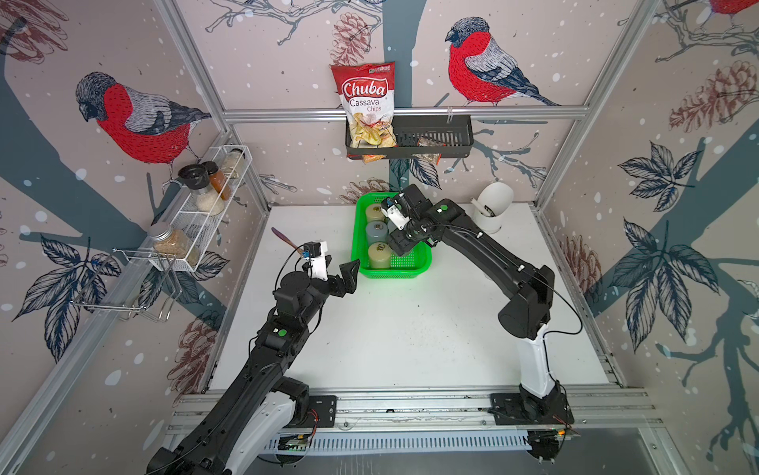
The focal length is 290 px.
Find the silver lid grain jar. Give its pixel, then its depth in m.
(173, 242), 0.610 m
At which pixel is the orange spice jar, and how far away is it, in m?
(217, 179), 0.765 m
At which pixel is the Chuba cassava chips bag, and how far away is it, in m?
(367, 90), 0.825 m
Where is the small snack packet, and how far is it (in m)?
(435, 158), 0.910 m
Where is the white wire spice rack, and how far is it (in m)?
(132, 281), 0.590 m
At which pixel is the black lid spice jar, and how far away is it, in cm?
(195, 177), 69.0 cm
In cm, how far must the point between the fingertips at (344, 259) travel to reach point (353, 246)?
21.9
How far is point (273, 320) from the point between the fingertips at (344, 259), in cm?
23.3
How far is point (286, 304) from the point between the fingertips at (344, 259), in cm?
23.5
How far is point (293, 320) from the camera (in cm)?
57.9
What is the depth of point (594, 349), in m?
0.85
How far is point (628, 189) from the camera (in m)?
0.81
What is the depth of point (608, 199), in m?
0.89
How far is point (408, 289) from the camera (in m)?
0.97
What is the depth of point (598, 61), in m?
0.85
